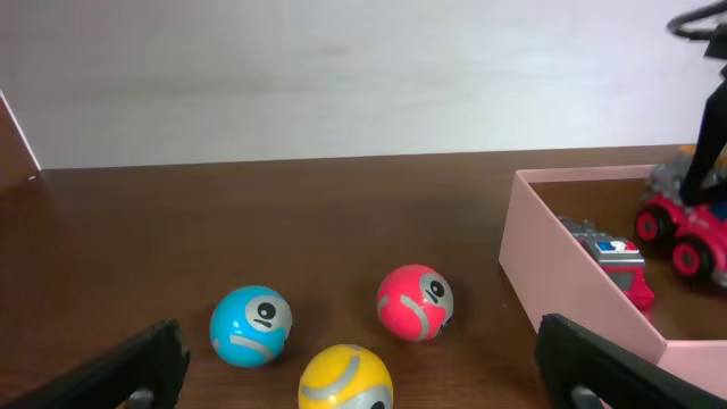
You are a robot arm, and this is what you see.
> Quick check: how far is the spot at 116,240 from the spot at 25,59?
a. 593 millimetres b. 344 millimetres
b
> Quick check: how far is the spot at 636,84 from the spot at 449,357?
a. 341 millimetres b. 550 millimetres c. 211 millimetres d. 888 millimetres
b
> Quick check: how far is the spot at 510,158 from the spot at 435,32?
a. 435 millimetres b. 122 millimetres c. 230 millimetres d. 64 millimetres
c
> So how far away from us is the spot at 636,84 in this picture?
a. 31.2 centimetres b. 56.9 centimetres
b
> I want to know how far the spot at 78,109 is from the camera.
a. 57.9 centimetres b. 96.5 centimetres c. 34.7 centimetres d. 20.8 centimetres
a
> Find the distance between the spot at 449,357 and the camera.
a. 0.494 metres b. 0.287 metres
b
